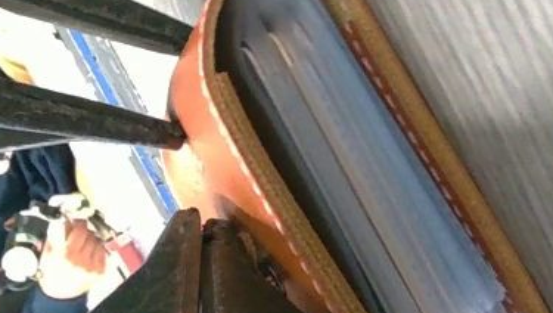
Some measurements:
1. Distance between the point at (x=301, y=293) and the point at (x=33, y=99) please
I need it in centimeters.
About 7 centimeters.
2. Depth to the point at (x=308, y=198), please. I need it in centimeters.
About 10 centimeters.
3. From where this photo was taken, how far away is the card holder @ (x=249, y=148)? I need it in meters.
About 0.10 meters.
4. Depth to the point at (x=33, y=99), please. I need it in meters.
About 0.13 meters.
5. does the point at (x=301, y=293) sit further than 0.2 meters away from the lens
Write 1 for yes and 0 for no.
0
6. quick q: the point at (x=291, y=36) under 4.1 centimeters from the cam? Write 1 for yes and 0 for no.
0
